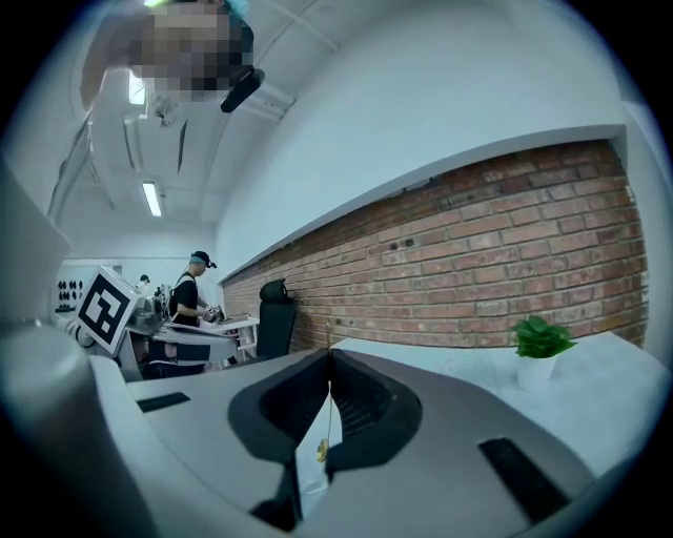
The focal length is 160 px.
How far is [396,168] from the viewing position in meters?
0.50

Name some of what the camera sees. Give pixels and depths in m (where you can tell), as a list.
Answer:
- brick wall [494, 273]
- desk [244, 325]: 1.406 m
- spoon [322, 452]

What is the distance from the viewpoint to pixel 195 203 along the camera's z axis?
8.638ft

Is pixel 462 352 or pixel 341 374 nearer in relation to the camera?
pixel 341 374

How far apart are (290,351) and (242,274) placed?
4.874ft

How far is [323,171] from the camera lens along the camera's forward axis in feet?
2.53

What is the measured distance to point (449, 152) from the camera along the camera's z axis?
1.230 ft

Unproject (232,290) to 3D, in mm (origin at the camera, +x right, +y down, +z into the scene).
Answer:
(-1880, 353, 2610)

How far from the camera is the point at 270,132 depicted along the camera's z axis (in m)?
1.33

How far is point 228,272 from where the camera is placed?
7.442 feet

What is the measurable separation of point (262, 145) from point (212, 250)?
9.711 feet

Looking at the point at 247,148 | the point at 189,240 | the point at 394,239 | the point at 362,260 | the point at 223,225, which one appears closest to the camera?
the point at 394,239

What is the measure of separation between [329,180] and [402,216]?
40.1 cm

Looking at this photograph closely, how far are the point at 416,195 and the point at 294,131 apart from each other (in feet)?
3.58

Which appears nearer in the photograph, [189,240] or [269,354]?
[269,354]

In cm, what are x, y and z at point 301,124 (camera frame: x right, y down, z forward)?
(-26.1, -110.7, 93.5)

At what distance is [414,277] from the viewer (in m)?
0.61

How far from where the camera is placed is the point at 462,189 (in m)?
0.46
